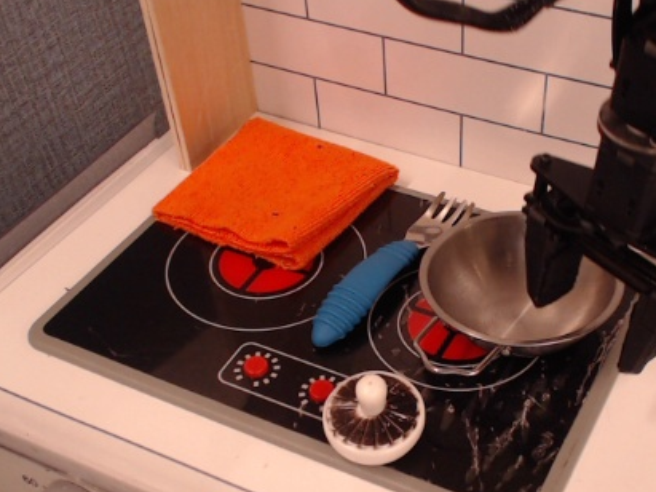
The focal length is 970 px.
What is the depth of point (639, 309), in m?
0.399
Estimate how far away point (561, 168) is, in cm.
42.2
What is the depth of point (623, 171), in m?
0.377
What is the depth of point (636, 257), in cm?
41.1
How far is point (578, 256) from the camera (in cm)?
45.4
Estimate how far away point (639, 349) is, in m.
0.410
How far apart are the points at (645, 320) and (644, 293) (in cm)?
1.2
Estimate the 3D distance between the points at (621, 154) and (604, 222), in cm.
3.3
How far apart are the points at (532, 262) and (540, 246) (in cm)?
1.2
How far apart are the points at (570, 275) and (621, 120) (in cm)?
10.7
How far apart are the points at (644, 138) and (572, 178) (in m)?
0.060
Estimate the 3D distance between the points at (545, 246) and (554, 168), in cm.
3.4
